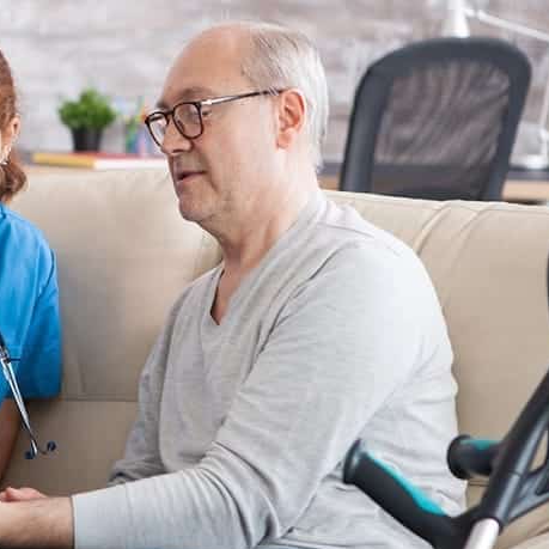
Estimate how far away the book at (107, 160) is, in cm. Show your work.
Endpoints: (30, 159), (166, 163)
Real size ≈ 37.9 cm
Apparent size = √((166 − 30)² + (163 − 159)²) = 136 px
Focal length ≈ 1410 px
Depth = focal length × real size ÷ apparent size = 1410 × 37.9 ÷ 136 = 392.9 cm
